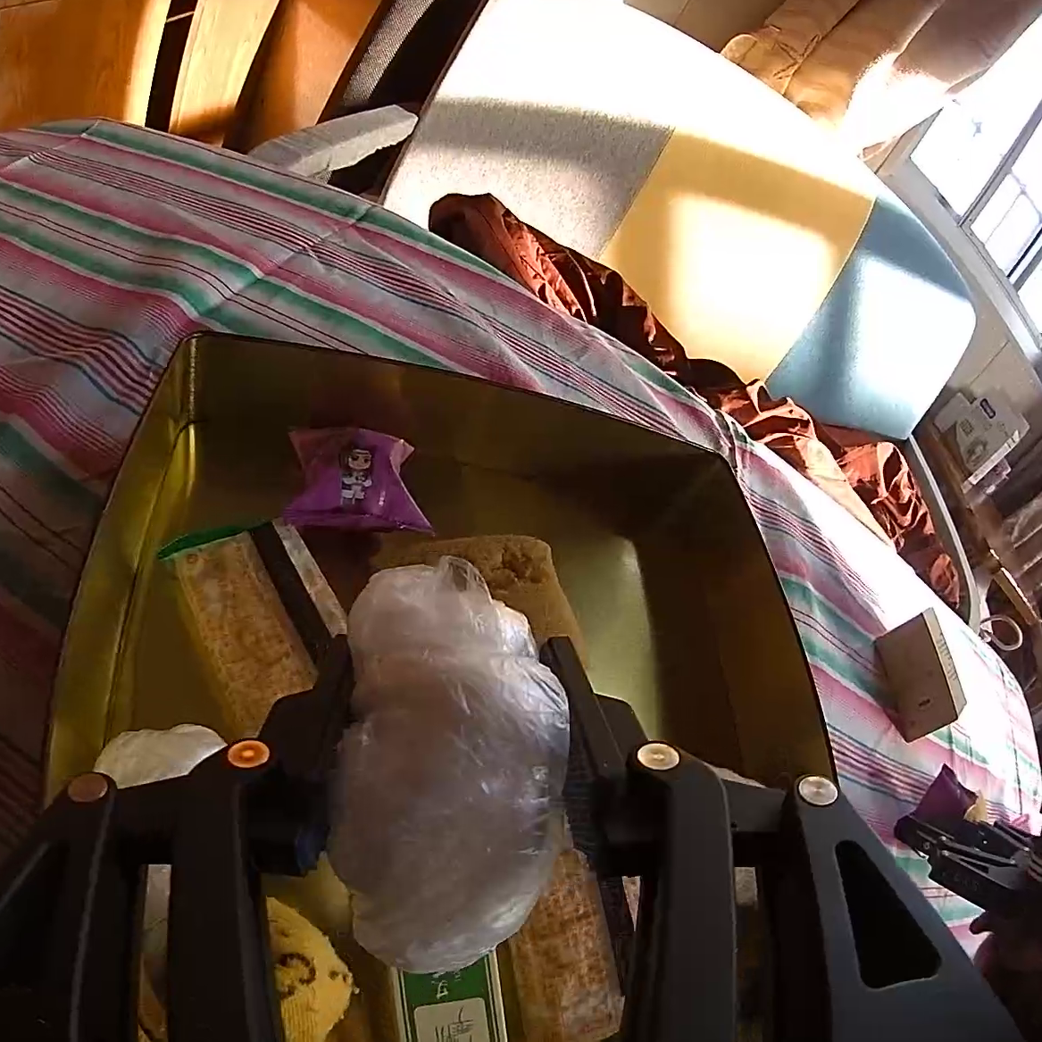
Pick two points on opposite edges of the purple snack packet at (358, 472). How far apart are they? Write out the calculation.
Physical size ≈ 4.0 cm
Opposite edges: (357, 530), (360, 429)
Size in the image = √((360 − 357)² + (530 − 429)²) = 101 px
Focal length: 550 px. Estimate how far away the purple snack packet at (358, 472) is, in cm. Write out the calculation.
Depth = focal length × physical size ÷ size in the image = 550 × 4.0 ÷ 101 = 21.8 cm
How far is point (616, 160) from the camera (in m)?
0.72
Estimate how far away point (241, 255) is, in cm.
31.5
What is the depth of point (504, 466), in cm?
27.4
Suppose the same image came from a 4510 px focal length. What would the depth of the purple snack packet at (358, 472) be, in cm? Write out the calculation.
Depth = focal length × physical size ÷ size in the image = 4510 × 4.0 ÷ 101 = 178.6 cm
